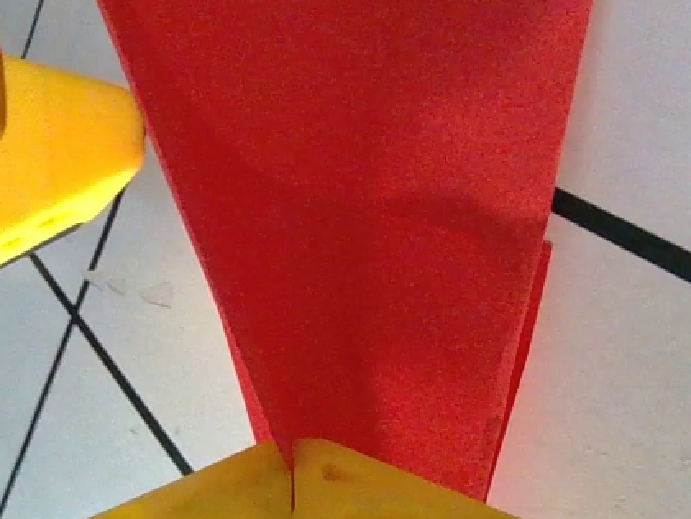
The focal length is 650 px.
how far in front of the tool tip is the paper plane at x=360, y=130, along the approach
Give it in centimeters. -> approximately 4.1 cm
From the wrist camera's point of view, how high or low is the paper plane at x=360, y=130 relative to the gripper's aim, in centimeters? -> 3.8 cm up
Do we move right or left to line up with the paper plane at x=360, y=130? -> right
